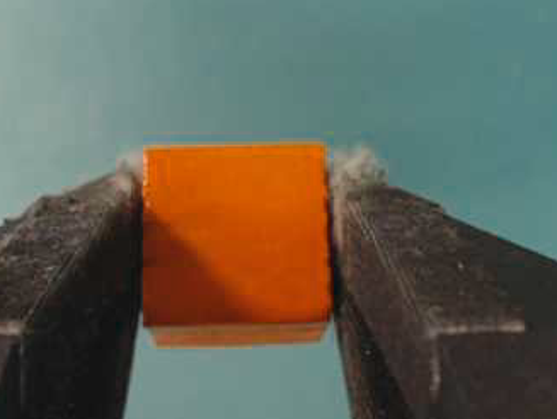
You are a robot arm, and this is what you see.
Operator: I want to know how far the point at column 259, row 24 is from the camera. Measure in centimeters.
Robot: 33.6
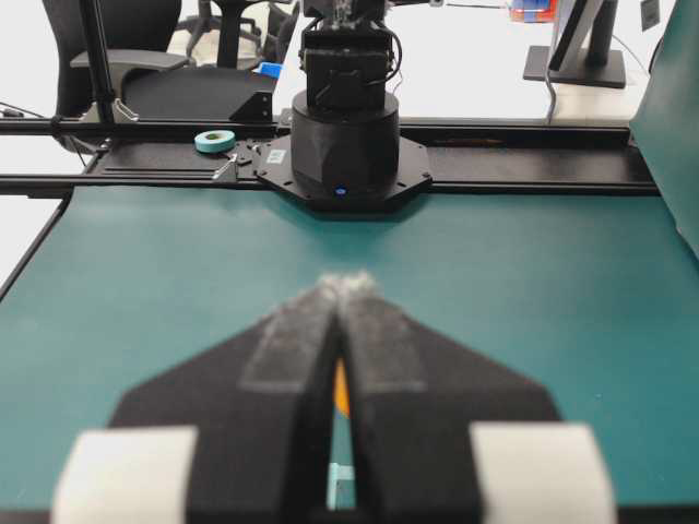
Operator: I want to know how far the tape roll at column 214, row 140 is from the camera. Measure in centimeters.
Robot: 88.7
